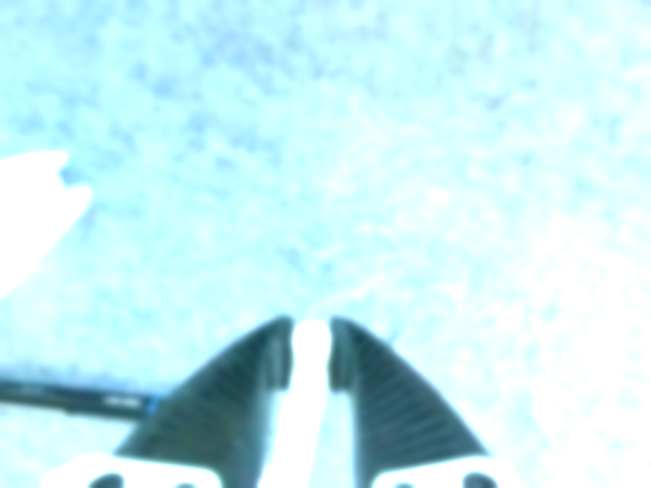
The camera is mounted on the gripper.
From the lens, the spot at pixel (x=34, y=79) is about 17.2 cm away.
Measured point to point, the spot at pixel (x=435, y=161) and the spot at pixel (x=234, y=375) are 10.6 cm apart.
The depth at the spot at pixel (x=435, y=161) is 16.7 cm.
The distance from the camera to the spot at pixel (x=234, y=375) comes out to 10.4 cm.
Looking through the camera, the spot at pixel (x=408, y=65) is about 16.2 cm away.
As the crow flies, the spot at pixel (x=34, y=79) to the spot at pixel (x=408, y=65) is 13.9 cm.
